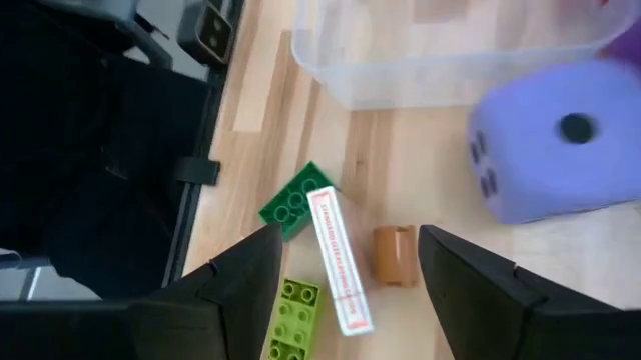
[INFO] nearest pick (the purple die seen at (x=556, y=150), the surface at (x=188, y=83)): purple die seen at (x=556, y=150)
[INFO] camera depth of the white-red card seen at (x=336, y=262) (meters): 0.20
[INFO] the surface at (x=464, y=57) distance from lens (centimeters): 19
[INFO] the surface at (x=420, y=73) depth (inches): 8
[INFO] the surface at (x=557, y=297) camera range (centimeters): 6
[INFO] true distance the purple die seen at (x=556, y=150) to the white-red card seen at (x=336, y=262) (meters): 0.13
